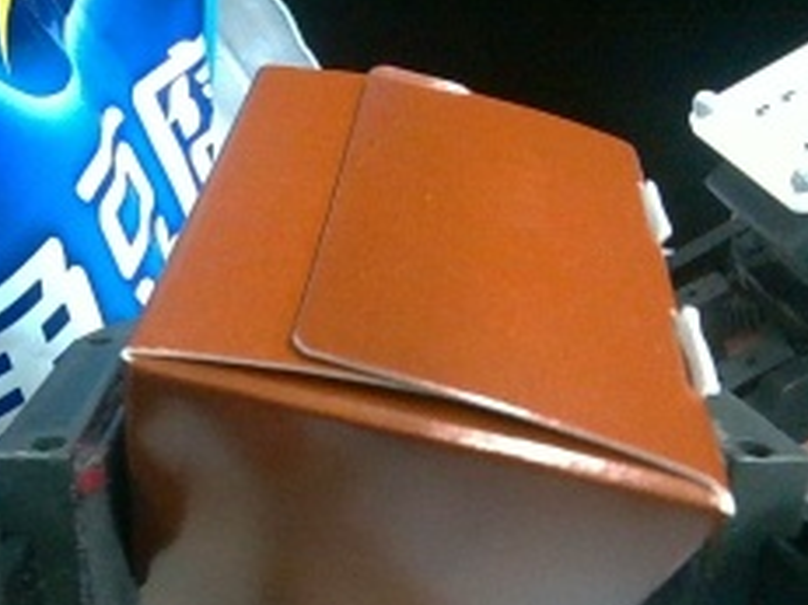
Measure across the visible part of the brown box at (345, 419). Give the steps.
Physical span ~ 5.5 cm
Endpoints: (127, 419), (704, 419)
Apparent span = 704 - 127 = 577 px
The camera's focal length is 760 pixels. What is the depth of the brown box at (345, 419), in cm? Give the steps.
Distance from the camera = focal length * physical span / apparent span = 760 * 5.5 / 577 = 7.2 cm
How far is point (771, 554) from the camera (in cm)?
7.5
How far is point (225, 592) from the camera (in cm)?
8.7
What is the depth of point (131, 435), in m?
0.07
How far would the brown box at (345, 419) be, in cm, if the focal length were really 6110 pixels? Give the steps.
Distance from the camera = focal length * physical span / apparent span = 6110 * 5.5 / 577 = 58.2 cm
